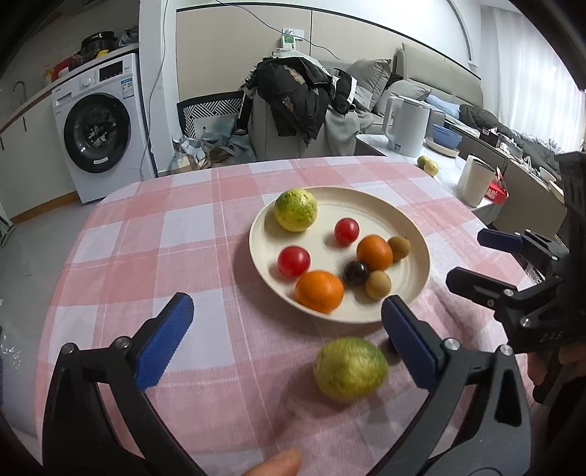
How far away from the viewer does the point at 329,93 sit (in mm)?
1073

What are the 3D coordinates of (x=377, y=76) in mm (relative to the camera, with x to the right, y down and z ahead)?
(597, -1011, 1154)

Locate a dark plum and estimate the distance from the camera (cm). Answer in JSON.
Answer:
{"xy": [355, 272], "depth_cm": 19.9}

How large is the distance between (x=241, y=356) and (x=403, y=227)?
23.4 cm

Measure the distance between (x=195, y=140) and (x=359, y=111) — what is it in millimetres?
1028

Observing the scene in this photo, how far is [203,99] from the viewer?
1382 mm

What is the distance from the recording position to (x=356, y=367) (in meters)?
0.11

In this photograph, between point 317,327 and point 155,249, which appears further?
point 155,249

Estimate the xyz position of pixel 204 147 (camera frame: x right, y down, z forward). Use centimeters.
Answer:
(-51.2, -50.6, 127.0)

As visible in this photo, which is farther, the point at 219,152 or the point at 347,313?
the point at 219,152

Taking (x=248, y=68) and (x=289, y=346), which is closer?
(x=289, y=346)

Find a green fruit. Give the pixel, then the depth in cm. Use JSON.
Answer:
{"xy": [350, 367], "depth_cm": 11.5}

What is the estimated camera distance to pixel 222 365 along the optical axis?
0.497 ft

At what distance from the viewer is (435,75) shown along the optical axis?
5.174 feet

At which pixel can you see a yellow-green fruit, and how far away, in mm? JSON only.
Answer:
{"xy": [295, 210], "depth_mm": 236}

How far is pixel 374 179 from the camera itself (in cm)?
38.6

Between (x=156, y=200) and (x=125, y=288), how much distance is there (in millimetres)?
170

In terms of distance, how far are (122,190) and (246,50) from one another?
5.120 ft

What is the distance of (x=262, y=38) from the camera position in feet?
4.04

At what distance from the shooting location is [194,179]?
370 millimetres

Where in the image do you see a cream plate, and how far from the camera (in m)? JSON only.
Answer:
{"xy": [410, 292], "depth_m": 0.191}
